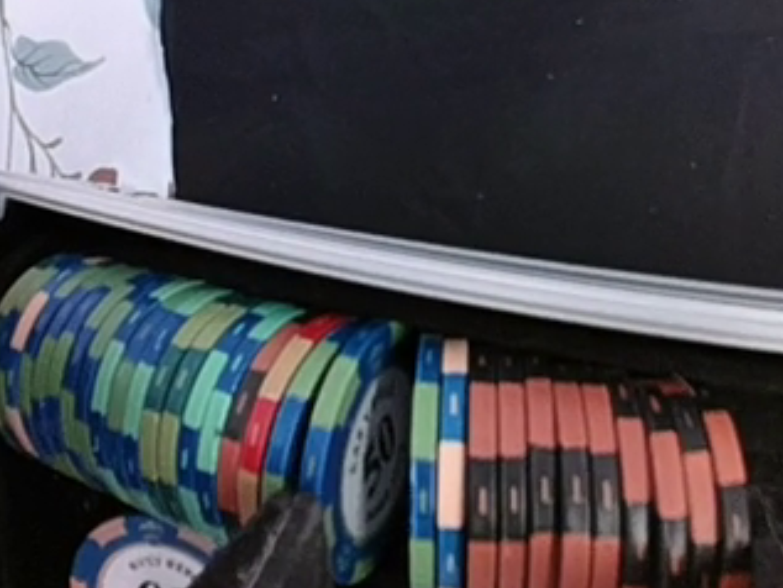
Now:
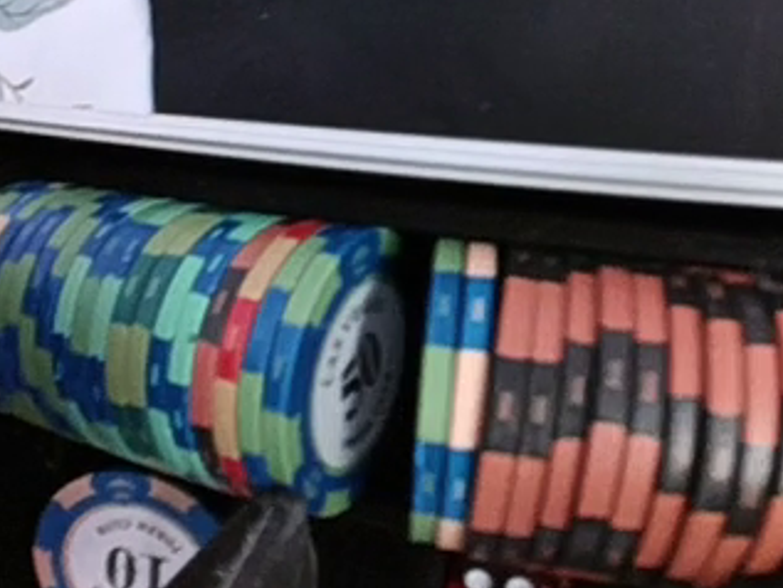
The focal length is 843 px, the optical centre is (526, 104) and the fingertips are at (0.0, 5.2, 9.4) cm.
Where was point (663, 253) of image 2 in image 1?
[654, 369]
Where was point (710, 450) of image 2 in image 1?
[668, 550]
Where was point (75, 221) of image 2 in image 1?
[110, 303]
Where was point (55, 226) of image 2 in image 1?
[92, 306]
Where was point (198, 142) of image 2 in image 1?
[220, 241]
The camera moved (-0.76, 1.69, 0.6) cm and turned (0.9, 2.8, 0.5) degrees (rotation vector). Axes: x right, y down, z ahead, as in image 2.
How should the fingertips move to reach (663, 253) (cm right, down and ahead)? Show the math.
Match in image 1: (654, 369)
Lens distortion: small
Corrected for the turn = (654, 369) rotated by (-0.9, -2.8, -0.5) degrees = (615, 381)
Disparity in y = 381 - 253 = 128 px
Pixels from centre = 381 - 104 = 277 px
Depth = (focal length * move down - pixels from centre * move ahead) / disparity = (843 * 1.69 - 277 * 0.6) / 128 = (1424.67 - 166.2) / 128 = 1258.47 / 128 = 9.8 cm
Right of the camera = (x - centre x) * depth / focal length = (663 - 526) * 9.8 / 843 = 1.6 cm
Down from the camera = (y - centre y) * depth / focal length = (253 - 104) * 9.8 / 843 = 1.7 cm
From the fingertips = (right, down, depth) - fingertips = (1.6, 1.7, 9.8) - (0.0, 5.2, 9.4) = (1.6, -3.5, 0.4) cm
Is that point where the fingertips would close? no
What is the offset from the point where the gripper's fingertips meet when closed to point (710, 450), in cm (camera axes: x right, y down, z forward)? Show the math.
Match in image 1: (668, 550)
Lens distortion: too large to triangulate
Estimated depth ~ 8.1 cm
Right of the camera ~ 1.9 cm
Down from the camera ~ 3.6 cm
From the fingertips = (right, down, depth) - fingertips = (1.9, 3.6, 8.1) - (0.0, 5.2, 9.4) = (1.9, -1.6, -1.3) cm
Is that point where the fingertips would close? no
